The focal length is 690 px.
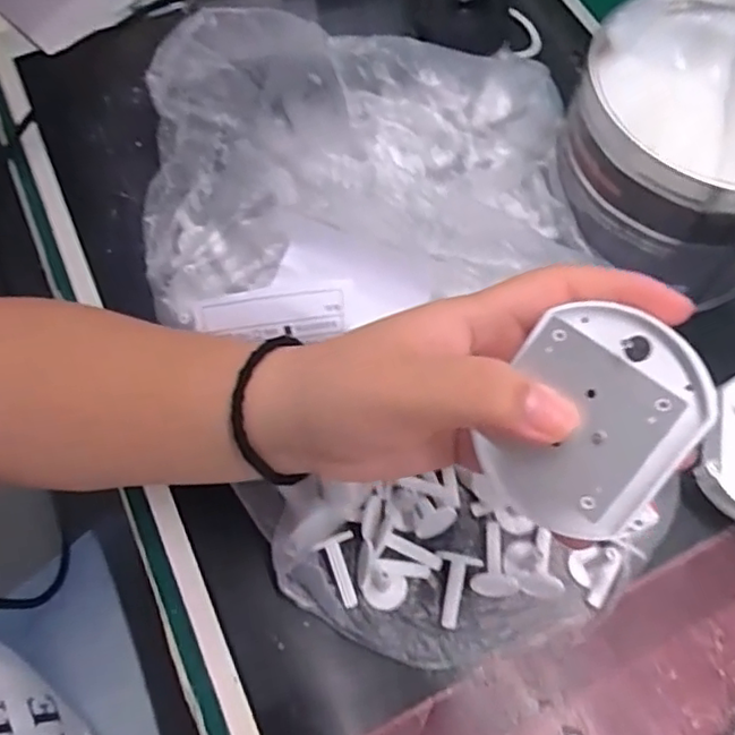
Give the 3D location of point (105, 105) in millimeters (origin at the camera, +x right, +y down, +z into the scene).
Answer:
(-167, -166, 442)

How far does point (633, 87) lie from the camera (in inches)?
13.78

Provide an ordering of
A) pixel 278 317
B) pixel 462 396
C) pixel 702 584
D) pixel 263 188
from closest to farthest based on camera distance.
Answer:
1. pixel 462 396
2. pixel 278 317
3. pixel 702 584
4. pixel 263 188

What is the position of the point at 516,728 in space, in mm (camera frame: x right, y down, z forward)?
(63, 153, 288)

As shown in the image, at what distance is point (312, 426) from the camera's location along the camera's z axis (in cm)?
23.0

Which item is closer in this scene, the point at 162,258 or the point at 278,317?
the point at 278,317

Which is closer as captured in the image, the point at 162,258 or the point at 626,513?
the point at 626,513

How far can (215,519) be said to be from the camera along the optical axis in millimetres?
318

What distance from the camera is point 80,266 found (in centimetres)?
39.1

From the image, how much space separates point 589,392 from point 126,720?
38.3cm

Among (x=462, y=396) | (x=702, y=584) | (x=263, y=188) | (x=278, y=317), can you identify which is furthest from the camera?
(x=263, y=188)

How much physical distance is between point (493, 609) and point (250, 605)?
11.0 centimetres

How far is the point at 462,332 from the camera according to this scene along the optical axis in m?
0.223

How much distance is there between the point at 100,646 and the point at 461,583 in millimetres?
279

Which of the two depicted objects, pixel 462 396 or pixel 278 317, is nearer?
pixel 462 396

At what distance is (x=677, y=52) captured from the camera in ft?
1.158

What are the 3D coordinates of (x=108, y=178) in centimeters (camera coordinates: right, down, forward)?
(-16.1, -11.7, 42.9)

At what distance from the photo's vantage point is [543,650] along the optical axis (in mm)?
301

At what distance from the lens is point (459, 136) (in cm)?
36.8

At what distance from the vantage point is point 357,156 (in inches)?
13.49

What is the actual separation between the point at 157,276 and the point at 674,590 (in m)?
0.300

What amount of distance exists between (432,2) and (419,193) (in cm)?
22.0

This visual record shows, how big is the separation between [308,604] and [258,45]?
29.0 cm
